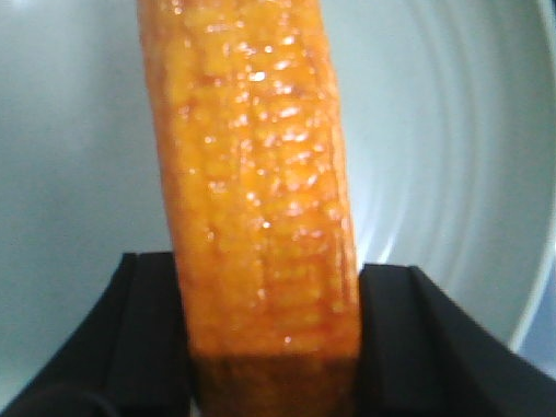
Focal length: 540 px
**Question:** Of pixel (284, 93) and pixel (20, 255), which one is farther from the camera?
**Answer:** pixel (20, 255)

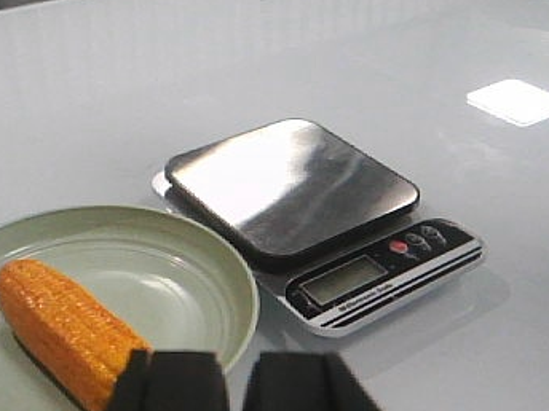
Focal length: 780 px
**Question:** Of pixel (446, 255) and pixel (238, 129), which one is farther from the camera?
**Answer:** pixel (238, 129)

